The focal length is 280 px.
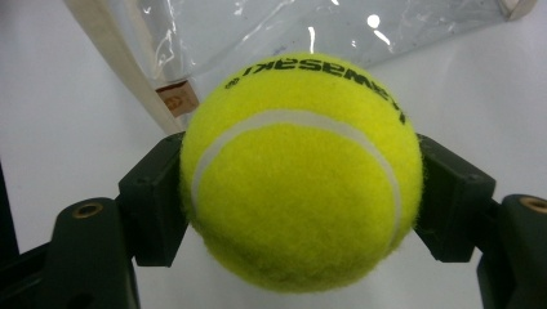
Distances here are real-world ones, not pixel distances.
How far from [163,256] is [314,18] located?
187mm

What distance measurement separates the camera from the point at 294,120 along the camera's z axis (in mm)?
64

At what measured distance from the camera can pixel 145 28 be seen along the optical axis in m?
0.21

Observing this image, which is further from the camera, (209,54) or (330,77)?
(209,54)

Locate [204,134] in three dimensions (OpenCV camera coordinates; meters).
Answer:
(-0.017, -0.005, 0.071)

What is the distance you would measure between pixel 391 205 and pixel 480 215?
2.7 centimetres

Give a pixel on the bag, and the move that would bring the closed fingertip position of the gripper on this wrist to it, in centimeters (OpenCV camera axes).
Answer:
(138, 71), offset (-6.8, -4.3, 1.0)

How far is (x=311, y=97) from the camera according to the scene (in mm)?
66

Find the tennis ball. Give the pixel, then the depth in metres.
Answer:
(301, 171), 0.063 metres

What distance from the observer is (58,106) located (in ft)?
0.72

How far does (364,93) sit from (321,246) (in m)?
0.04

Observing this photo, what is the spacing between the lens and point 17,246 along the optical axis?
20.6cm

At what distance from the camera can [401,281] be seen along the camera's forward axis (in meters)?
0.17

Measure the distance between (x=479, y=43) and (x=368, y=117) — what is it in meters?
0.18

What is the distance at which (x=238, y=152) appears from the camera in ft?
0.21

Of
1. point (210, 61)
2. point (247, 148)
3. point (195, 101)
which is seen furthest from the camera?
point (210, 61)

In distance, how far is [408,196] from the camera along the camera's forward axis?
69 mm

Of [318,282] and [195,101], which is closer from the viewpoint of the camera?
[318,282]

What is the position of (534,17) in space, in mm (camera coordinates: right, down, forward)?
(171, -89, 183)
